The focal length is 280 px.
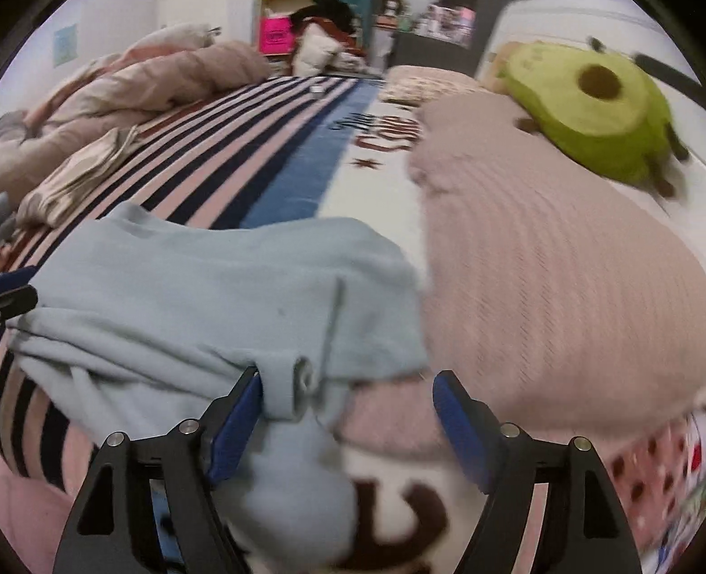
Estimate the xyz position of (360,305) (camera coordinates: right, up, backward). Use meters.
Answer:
(0.004, -0.011, -0.156)

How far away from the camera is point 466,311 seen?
0.140 metres

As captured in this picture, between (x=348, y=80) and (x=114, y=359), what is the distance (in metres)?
1.159

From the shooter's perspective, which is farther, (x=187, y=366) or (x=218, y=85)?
(x=218, y=85)

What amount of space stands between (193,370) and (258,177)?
0.844 feet

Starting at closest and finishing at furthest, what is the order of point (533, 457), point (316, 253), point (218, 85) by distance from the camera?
point (533, 457) → point (316, 253) → point (218, 85)

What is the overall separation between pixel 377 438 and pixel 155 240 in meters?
0.216

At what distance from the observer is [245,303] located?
0.484 feet

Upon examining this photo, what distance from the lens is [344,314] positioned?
15.1 centimetres

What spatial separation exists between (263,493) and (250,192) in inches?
11.07

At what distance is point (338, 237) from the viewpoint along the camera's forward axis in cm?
18.5

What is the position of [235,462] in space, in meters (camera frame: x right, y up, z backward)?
(-0.038, -0.056, -0.071)

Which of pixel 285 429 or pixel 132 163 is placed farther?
pixel 132 163

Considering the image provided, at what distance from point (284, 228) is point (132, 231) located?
5.45 inches

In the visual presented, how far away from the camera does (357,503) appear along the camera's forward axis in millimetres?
103

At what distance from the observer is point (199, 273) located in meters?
0.161

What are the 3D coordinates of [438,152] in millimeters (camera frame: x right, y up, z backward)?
(100, 159, -289)

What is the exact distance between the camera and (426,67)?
911 millimetres

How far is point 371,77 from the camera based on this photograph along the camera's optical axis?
4.632ft

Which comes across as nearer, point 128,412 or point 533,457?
point 533,457

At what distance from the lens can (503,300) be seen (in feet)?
0.417

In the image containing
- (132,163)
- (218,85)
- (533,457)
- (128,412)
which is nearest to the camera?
(533,457)

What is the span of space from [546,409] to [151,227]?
1.008 ft
